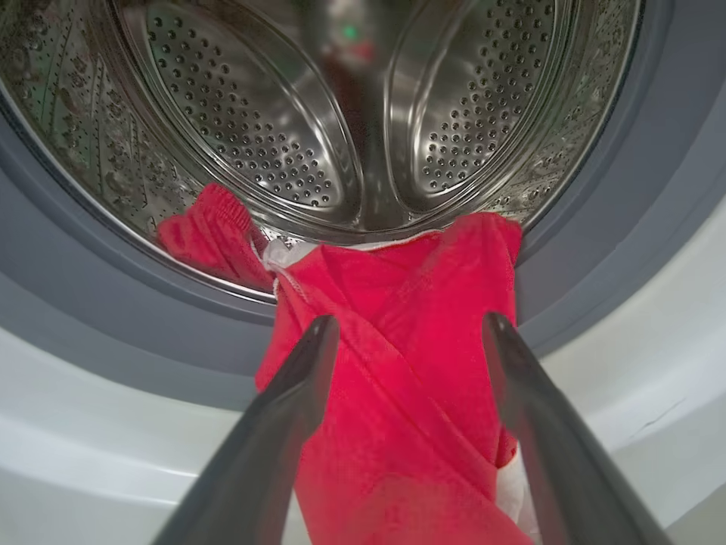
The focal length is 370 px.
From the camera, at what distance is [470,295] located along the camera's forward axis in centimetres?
17.4

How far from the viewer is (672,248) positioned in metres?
0.127

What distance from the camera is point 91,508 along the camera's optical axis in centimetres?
24.3

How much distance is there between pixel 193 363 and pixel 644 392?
0.235 meters

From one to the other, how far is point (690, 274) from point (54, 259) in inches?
11.35

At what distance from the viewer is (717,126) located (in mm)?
101

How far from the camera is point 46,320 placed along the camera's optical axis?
17.2cm

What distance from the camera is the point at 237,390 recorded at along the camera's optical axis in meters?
0.201

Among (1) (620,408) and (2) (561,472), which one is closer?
(2) (561,472)

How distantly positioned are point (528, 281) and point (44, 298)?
0.729 feet

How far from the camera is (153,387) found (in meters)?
0.193

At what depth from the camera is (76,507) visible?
0.798 ft

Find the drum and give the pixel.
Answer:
(265,113)

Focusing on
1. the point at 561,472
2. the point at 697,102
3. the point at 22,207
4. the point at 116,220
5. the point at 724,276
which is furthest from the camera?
the point at 116,220

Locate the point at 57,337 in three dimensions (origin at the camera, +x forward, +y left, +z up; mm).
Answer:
(176, 135, -29)

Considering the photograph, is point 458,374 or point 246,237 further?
point 246,237

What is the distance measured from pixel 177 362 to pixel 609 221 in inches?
8.33

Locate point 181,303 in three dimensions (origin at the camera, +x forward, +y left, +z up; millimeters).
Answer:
(223, 103, -18)
